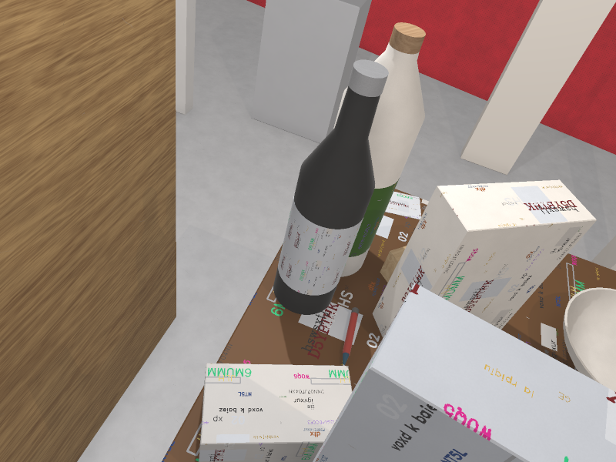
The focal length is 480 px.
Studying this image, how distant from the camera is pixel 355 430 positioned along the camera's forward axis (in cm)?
22.6

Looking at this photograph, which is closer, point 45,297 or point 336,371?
point 336,371

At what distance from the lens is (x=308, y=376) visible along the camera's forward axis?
0.447 metres

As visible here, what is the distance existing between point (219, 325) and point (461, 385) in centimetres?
117.1

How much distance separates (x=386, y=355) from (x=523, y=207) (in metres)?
0.314

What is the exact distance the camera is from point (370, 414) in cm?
21.1

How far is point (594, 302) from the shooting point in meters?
0.643

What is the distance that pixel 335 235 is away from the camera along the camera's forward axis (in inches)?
18.83

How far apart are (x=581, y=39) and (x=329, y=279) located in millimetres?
1646

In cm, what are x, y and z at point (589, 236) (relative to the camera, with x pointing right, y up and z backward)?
(112.5, -2.0, -191.3)

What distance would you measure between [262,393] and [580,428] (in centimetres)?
28.7

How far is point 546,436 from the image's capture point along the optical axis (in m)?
0.185

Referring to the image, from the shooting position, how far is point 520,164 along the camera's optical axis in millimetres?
2188

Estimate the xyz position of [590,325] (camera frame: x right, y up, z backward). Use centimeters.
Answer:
(37.9, -12.6, -64.1)

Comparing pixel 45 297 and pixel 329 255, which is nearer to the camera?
pixel 329 255

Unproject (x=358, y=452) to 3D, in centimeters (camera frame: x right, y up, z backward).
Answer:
(2.5, -10.9, -23.6)

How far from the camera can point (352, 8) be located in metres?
1.605

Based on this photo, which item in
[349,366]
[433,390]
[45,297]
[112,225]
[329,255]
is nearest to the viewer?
[433,390]

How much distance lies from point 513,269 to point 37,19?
0.543 metres

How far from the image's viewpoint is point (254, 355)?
0.527m

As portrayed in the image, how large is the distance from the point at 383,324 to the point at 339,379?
0.137 m

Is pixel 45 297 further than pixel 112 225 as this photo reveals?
No

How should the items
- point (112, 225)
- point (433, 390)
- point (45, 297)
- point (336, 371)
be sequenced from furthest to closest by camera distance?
point (112, 225) > point (45, 297) > point (336, 371) > point (433, 390)
